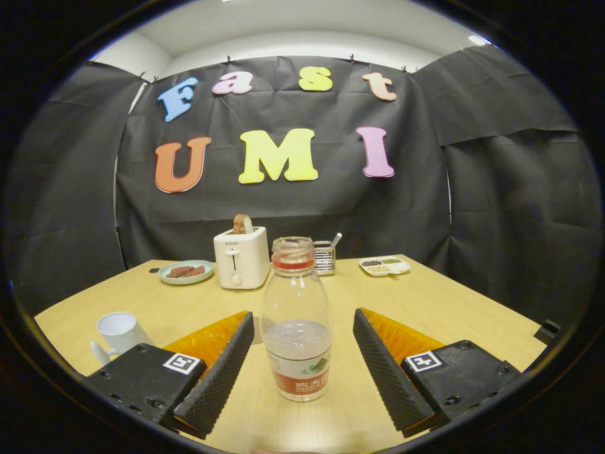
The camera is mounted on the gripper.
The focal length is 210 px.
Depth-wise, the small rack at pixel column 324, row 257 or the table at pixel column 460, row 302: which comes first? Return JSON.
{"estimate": "table"}
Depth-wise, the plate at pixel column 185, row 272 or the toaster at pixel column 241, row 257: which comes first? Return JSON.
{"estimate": "toaster"}
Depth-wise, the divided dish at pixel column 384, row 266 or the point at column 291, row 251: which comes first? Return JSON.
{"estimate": "point at column 291, row 251"}
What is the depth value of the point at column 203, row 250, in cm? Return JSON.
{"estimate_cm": 86.2}
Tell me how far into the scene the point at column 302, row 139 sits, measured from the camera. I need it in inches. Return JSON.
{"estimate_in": 34.4}
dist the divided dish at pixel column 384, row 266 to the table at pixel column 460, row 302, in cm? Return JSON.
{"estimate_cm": 29.2}
